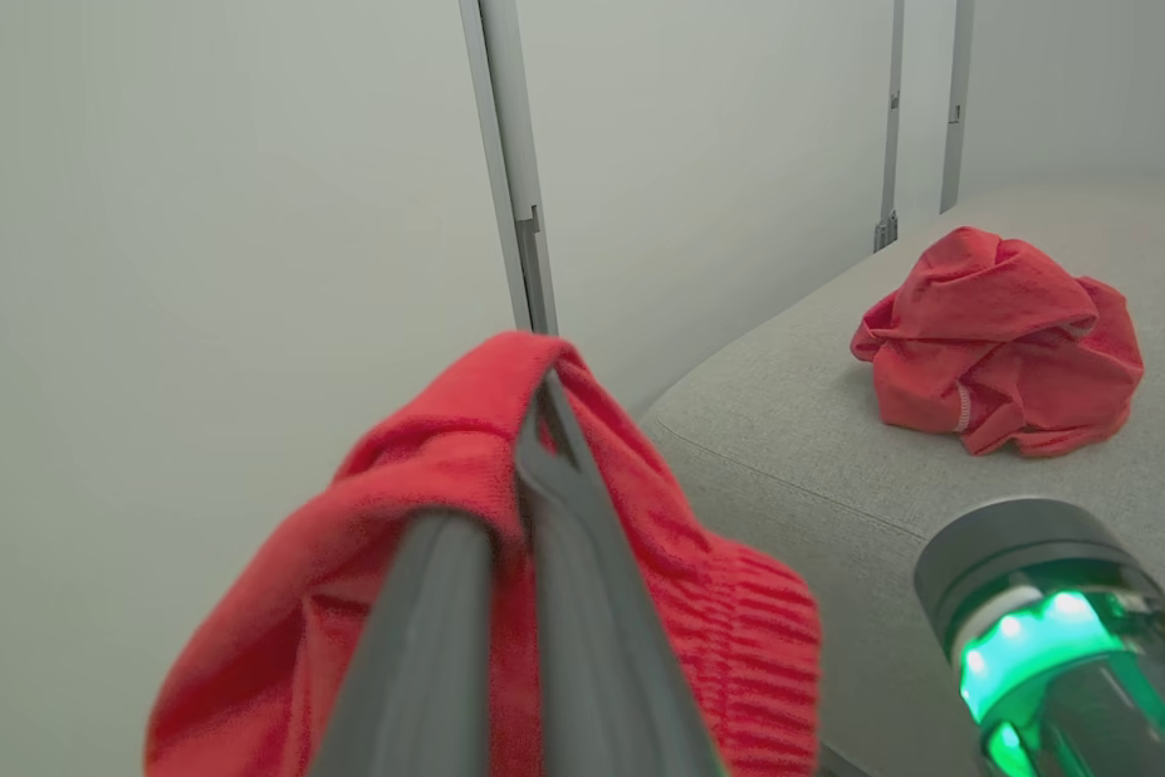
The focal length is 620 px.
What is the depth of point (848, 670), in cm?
44.5
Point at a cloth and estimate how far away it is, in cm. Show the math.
Location: (998, 348)
Opposite edges: (965, 445), (1036, 249)
Size in pixels = √((1036 − 965)² + (445 − 249)²) = 208 px
Real size ≈ 14.4 cm
Distance = focal length × real size ÷ size in pixels = 620 × 14.4 ÷ 208 = 42.9 cm
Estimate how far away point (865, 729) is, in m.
0.450
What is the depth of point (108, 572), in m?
0.523
